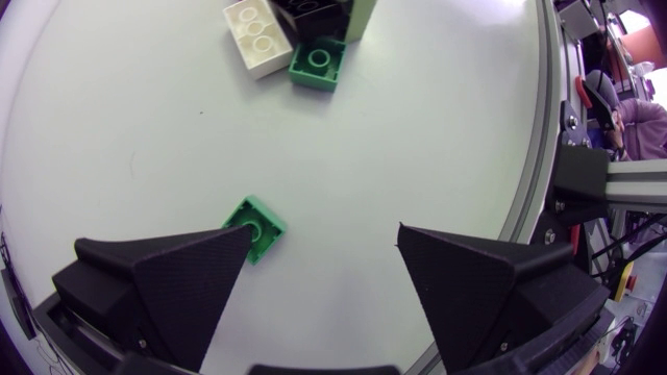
The distance between the lens and pixel 213,128 is 0.157m.
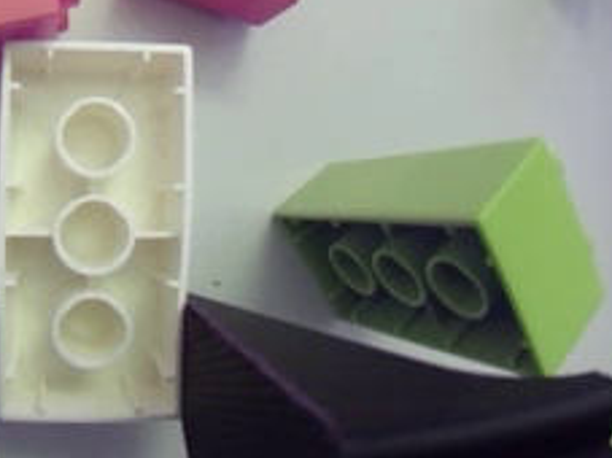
The distance between the lens and the white brick @ 93,219 is 0.097m.
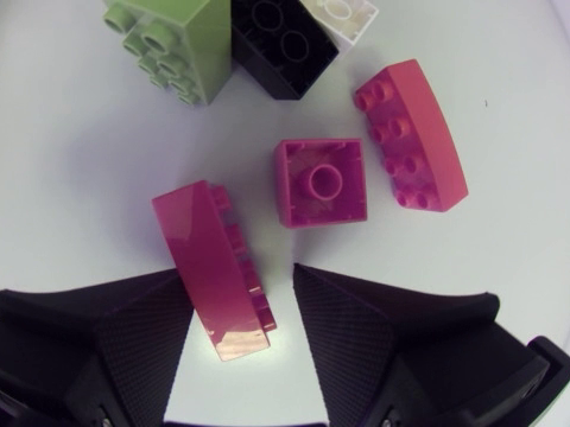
The distance between the lens and the black brick @ 279,43 is 0.086m.
